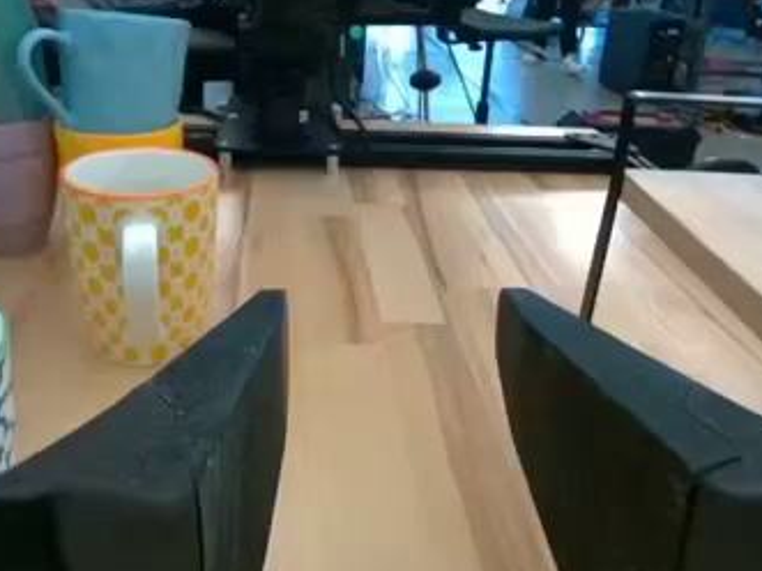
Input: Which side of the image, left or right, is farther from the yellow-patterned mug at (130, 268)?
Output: right
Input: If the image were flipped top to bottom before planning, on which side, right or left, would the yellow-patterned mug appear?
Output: left
